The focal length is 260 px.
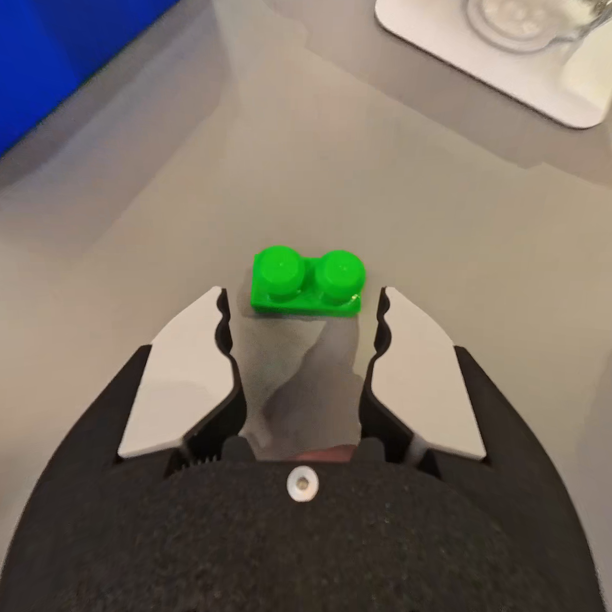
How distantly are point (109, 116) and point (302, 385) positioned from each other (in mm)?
235

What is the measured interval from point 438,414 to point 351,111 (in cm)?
23.3

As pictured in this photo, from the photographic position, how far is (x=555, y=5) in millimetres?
253

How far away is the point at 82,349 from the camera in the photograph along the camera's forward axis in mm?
147

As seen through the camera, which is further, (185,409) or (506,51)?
(506,51)

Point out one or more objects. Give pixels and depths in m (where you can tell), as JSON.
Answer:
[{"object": "clear glass jar", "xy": [516, 23]}, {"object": "grey table", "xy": [331, 165], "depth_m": 0.194}, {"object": "white tray", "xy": [459, 54], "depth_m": 0.229}, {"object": "green two-stud block", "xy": [306, 281]}]

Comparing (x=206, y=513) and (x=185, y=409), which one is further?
(x=185, y=409)

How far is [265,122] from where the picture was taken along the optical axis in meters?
0.20

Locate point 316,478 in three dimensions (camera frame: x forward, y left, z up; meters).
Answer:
(0.050, -0.002, -0.034)

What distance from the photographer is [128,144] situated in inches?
7.18

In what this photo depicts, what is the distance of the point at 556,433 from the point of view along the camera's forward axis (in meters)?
0.16

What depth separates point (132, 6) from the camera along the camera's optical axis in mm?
190

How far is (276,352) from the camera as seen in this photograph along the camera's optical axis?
15.6cm

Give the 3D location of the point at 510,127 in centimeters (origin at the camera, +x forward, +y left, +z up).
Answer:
(21.8, -17.4, 15.1)

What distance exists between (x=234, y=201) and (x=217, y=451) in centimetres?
15.9

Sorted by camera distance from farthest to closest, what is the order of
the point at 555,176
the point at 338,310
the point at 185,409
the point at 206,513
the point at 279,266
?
the point at 555,176
the point at 338,310
the point at 279,266
the point at 185,409
the point at 206,513

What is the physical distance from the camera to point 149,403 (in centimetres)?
6.8

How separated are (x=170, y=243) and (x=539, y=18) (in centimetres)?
39.0
